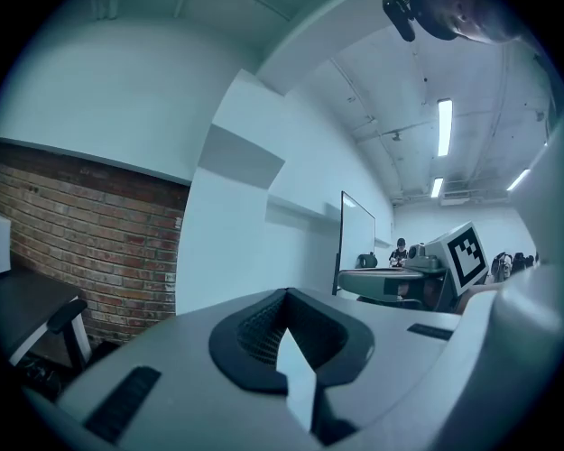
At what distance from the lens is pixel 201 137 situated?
1.972ft

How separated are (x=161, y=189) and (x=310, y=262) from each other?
1308 millimetres

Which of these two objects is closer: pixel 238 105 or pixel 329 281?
pixel 238 105

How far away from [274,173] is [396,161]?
11.555 feet

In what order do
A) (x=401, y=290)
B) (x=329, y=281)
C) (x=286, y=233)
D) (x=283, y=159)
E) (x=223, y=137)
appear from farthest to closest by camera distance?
(x=329, y=281) → (x=286, y=233) → (x=283, y=159) → (x=223, y=137) → (x=401, y=290)

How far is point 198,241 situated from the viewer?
0.56m

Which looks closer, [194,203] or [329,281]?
[194,203]

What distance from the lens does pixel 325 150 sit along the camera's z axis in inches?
52.79

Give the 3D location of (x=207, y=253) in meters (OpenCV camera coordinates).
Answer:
(-0.347, 0.133, 0.580)

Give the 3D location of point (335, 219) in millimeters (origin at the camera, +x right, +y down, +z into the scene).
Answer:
(549, -60, 1351)

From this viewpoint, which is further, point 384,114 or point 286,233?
point 384,114

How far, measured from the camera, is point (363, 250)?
58.94 inches

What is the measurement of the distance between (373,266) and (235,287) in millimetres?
1481

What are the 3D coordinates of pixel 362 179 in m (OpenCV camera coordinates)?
(1.379, -0.798, 2.075)

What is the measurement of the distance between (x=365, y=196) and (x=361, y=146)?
107.2 centimetres

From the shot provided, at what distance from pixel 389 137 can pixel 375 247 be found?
7.821 ft

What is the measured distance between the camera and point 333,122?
1.57 metres

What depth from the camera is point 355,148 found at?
202.4 cm

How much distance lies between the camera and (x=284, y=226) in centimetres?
112.3

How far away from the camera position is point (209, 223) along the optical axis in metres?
0.59

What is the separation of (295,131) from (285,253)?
106.4 centimetres

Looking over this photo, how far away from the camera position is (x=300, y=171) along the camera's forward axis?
1056mm

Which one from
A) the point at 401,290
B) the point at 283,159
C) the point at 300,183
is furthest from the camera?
the point at 300,183
